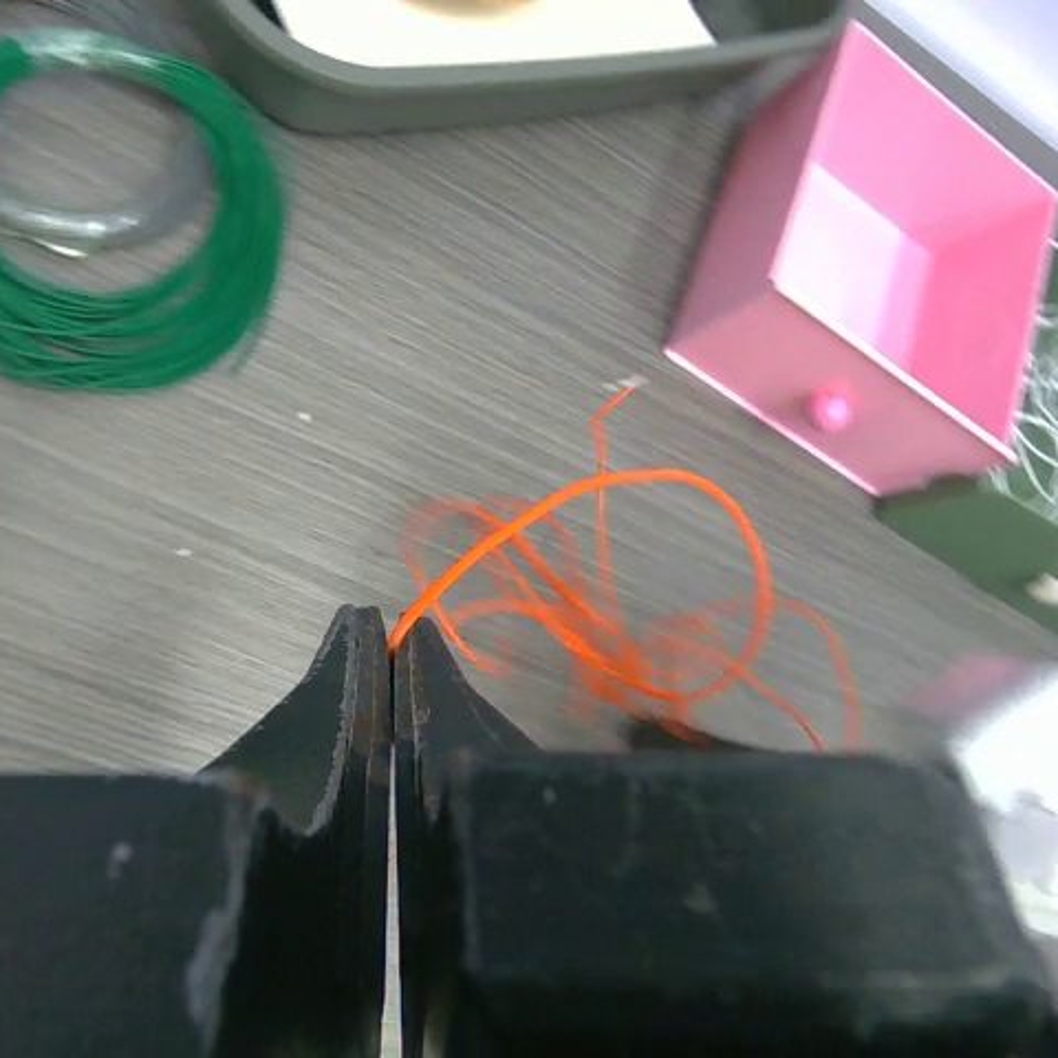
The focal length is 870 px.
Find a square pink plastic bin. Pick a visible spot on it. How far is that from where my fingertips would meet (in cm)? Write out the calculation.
Where the fingertips would meet: at (388, 640), depth ≈ 14.9 cm
Square pink plastic bin: at (862, 298), depth ≈ 47.4 cm
Ahead = object depth - fingertip depth = 47.4 - 14.9 = 32.5 cm
Right of the fingertips ≈ 25.5 cm
Down from the fingertips ≈ -14.8 cm
Distance = √(ahead² + right² + down²) = √(32.5² + 25.5² + (-14.8)²) = 43.9 cm
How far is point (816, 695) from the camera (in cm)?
41.8
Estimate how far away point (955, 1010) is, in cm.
2.9
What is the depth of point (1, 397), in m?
0.305
